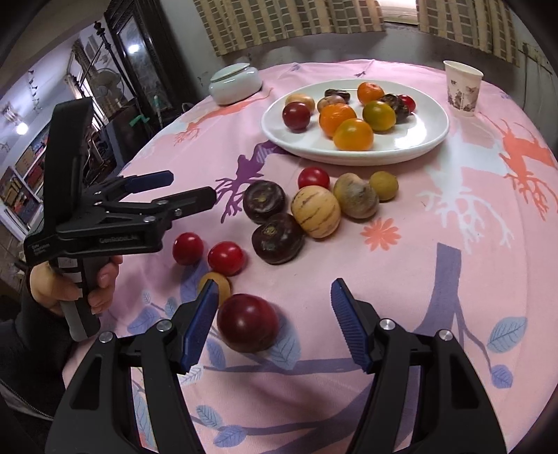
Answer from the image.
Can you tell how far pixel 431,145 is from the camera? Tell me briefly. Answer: The range from the camera to pixel 431,145 is 0.152 meters.
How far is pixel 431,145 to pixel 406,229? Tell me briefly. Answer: Between pixel 431,145 and pixel 406,229, the distance is 0.088 meters.
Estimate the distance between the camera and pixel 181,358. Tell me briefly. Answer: From the lens, pixel 181,358 is about 0.062 meters away.
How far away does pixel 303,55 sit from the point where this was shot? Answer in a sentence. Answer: In this image, the depth of pixel 303,55 is roughly 0.825 meters.
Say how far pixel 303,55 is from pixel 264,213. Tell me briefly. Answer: Going straight from pixel 303,55 to pixel 264,213 covers 1.085 meters.
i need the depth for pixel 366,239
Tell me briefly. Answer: The picture puts pixel 366,239 at a depth of 0.159 meters.
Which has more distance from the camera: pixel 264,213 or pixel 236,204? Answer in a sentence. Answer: Of pixel 236,204 and pixel 264,213, the more distant from the viewpoint is pixel 236,204.
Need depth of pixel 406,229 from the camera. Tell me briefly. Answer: From the lens, pixel 406,229 is about 0.151 meters away.
